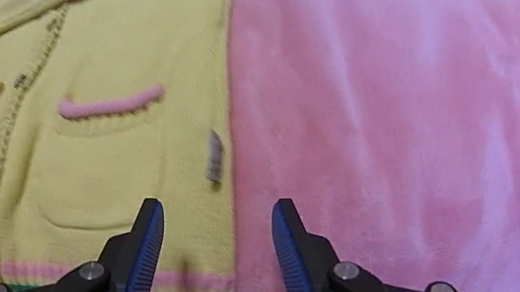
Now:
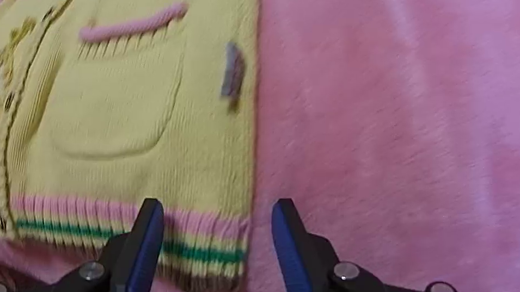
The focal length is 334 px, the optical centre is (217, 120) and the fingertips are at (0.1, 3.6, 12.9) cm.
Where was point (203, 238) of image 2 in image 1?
out of view
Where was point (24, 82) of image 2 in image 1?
[5, 151]
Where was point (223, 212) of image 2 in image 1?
[213, 271]
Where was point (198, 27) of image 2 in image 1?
[177, 112]
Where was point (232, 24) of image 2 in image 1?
[208, 111]
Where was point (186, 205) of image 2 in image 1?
[179, 267]
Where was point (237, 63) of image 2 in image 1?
[217, 150]
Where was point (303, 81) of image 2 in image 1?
[272, 160]
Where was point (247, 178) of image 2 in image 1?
[231, 243]
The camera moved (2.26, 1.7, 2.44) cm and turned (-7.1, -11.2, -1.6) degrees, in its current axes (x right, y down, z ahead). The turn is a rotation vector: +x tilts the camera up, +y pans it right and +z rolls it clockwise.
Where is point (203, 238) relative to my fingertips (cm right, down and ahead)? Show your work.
In image 1: out of view, so can't triangulate
Estimated depth ≈ 12.4 cm
Right of the camera ≈ -0.6 cm
Down from the camera ≈ 4.6 cm
Offset = (right, down, depth) − fingertips = (-0.6, 4.6, 12.4) − (0.1, 3.6, 12.9) = (-0.7, 1.0, -0.5) cm
Between the fingers? yes
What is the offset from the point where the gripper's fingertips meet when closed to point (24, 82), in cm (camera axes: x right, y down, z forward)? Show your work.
In image 1: (5, 151)
Lens distortion: too large to triangulate
Estimated depth ≈ 19.0 cm
Right of the camera ≈ -12.5 cm
Down from the camera ≈ -2.4 cm
Offset = (right, down, depth) − fingertips = (-12.5, -2.4, 19.0) − (0.1, 3.6, 12.9) = (-12.6, -6.0, 6.1) cm
Between the fingers? no
